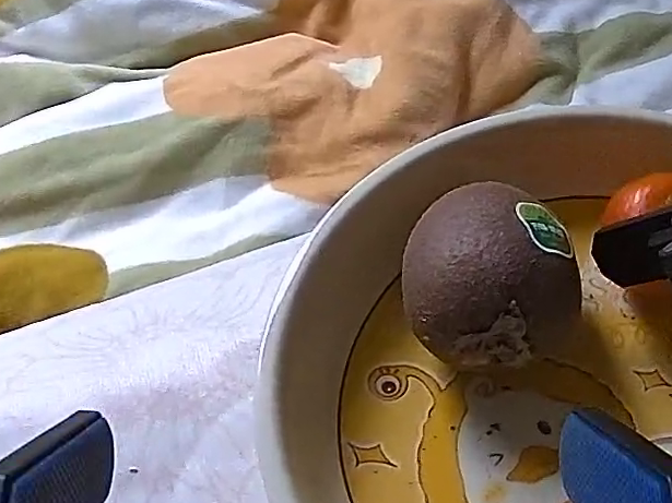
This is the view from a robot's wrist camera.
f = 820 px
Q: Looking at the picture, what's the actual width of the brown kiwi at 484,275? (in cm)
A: 4.9 cm
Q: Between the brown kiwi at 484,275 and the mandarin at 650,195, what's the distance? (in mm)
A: 58 mm
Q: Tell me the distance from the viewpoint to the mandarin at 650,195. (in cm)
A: 22.3 cm
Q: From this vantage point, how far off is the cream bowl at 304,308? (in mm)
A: 225 mm
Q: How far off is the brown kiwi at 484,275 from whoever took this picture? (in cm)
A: 21.0 cm
